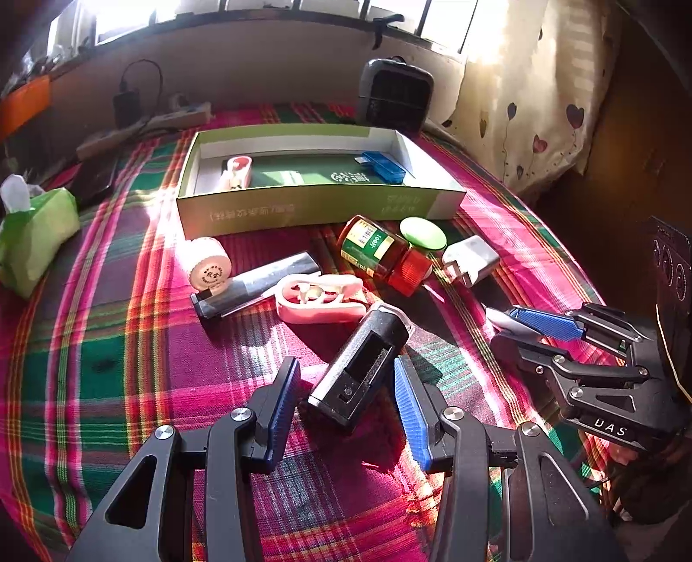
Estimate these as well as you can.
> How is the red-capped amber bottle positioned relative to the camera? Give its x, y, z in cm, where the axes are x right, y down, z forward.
[1.6, -2.6, 15.3]
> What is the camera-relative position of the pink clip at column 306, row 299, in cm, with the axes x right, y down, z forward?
[-2.0, 0.3, 13.7]
